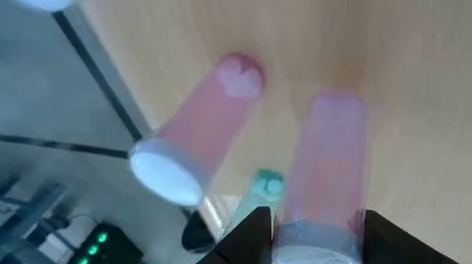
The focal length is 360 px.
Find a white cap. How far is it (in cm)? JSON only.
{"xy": [315, 260], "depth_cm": 9.1}
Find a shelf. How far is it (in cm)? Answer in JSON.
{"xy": [461, 85], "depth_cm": 12.7}
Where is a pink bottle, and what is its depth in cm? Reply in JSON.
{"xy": [324, 173], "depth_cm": 10.3}
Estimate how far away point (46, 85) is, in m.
1.791
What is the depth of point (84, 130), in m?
1.994
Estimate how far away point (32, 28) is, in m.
1.505
